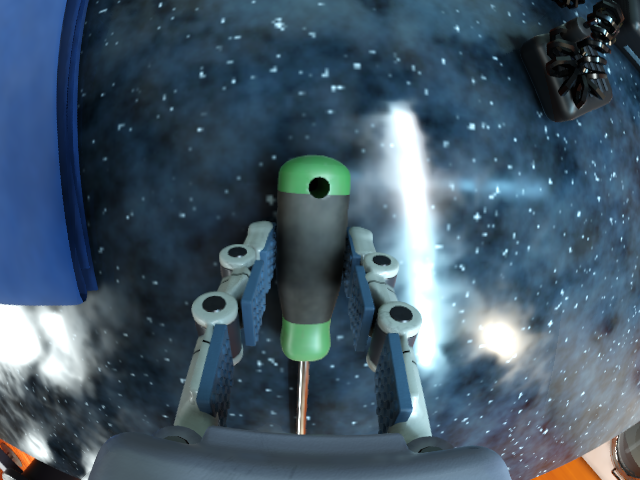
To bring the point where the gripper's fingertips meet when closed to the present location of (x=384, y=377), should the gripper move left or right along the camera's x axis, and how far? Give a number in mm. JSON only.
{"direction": "right", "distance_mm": 24}

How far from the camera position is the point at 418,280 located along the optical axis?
169 mm

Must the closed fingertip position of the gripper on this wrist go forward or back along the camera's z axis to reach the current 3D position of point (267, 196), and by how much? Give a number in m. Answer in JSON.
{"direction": "forward", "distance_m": 0.018}

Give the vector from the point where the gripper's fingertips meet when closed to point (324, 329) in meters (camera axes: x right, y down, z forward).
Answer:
(0.007, 0.033, 0.009)

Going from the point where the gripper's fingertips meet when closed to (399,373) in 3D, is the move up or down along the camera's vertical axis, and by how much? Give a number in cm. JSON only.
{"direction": "down", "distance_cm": 2.4}

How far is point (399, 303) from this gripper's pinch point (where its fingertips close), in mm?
51

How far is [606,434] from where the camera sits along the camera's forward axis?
219 millimetres

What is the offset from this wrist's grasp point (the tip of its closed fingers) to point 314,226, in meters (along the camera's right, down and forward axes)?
(0.003, -0.016, -0.010)

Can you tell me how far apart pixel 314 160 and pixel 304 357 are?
0.095 meters

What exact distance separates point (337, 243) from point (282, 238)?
0.024 metres

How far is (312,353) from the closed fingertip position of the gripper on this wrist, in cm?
4.6

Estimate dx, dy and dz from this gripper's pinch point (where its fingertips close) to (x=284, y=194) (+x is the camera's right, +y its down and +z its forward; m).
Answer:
(-0.010, -0.030, -0.010)

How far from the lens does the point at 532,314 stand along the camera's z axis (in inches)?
6.96

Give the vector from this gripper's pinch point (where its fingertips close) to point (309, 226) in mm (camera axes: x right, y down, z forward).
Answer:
(1, -16, -10)

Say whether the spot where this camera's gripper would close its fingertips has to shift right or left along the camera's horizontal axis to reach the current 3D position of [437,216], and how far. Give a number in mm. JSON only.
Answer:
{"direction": "right", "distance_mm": 69}

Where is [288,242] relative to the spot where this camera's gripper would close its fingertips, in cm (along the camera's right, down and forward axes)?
(-0.8, -1.0, -0.7)

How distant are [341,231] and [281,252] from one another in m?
0.028

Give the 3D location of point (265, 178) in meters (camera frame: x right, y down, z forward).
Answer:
(-0.028, -0.031, 0.156)

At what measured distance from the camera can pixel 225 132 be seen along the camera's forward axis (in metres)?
0.151

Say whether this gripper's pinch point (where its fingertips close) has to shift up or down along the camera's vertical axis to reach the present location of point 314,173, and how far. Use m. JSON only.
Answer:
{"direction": "up", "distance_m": 0.038}
